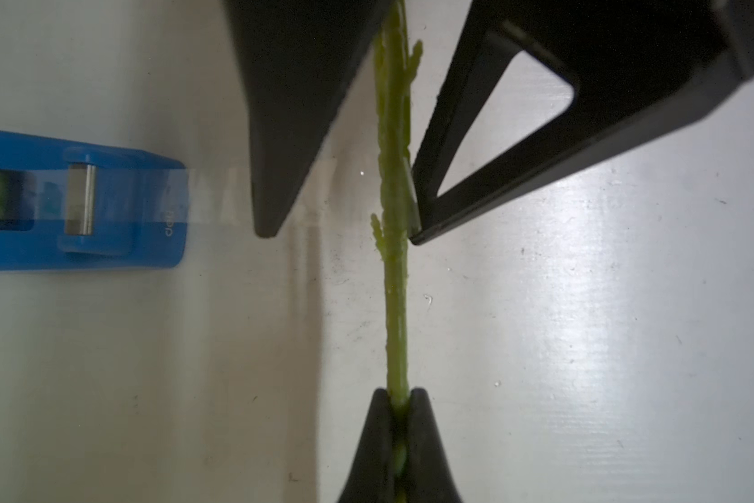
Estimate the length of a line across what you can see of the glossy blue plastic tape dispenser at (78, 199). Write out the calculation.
Real size: about 4.8 cm
Edge pixels: (78, 142), (78, 268)
Apparent size = 268 - 142 = 126 px
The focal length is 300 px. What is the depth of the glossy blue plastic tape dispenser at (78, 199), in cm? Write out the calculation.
Depth = focal length * real size / apparent size = 300 * 4.8 / 126 = 11.4 cm
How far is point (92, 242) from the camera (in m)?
0.116
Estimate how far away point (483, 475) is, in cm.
15.2
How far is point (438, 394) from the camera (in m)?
0.153
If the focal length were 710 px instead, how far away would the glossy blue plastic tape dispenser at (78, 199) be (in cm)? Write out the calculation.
Depth = focal length * real size / apparent size = 710 * 4.8 / 126 = 27.0 cm
